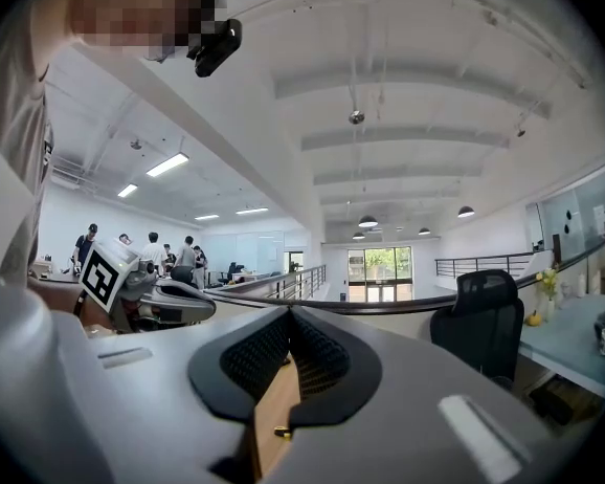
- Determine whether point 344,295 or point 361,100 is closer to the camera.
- Point 361,100.
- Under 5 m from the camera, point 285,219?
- Nope.
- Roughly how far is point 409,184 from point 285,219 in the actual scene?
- About 4.63 m.
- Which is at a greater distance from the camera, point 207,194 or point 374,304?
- Point 207,194.
